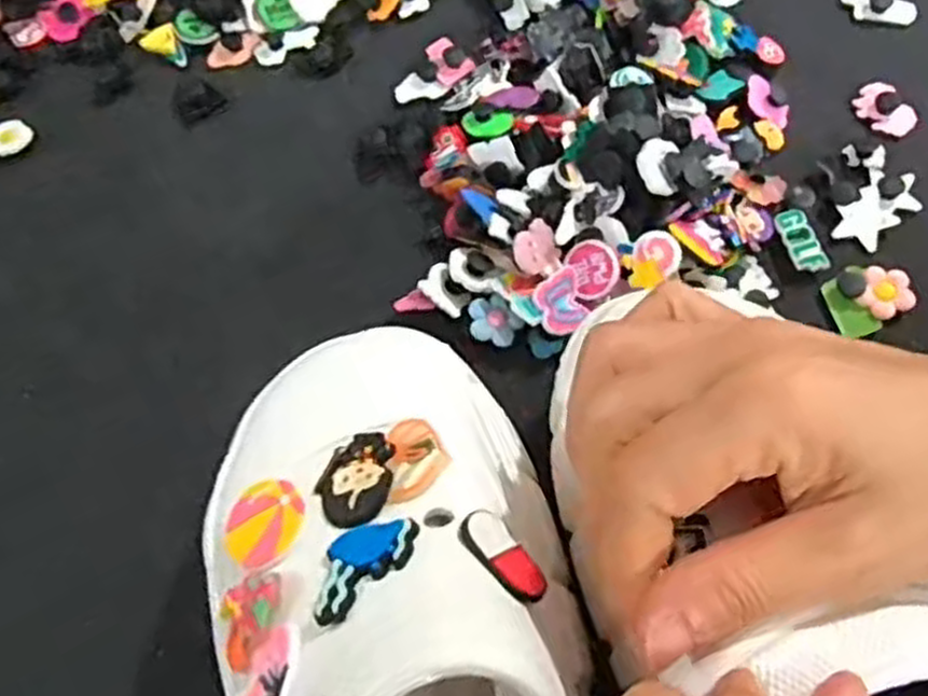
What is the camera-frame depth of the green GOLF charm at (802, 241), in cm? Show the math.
Edge pixels: (783, 210), (817, 274)
Real size across the view: about 3.1 cm
Size in pixels = sqrt((817 - 783)^2 + (274 - 210)^2) = 72 px
Focal length: about 860 px
Depth = focal length * real size / size in pixels = 860 * 3.1 / 72 = 37.0 cm
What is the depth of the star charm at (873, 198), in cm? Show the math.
Edge pixels: (875, 147), (875, 252)
Real size across the view: about 4.7 cm
Size in pixels = 252 - 147 = 105 px
Depth = focal length * real size / size in pixels = 860 * 4.7 / 105 = 38.5 cm
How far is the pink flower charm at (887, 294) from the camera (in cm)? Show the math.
Edge pixels: (858, 298), (917, 298)
Real size across the view: about 2.4 cm
Size in pixels = 917 - 858 = 59 px
Depth = focal length * real size / size in pixels = 860 * 2.4 / 59 = 35.0 cm
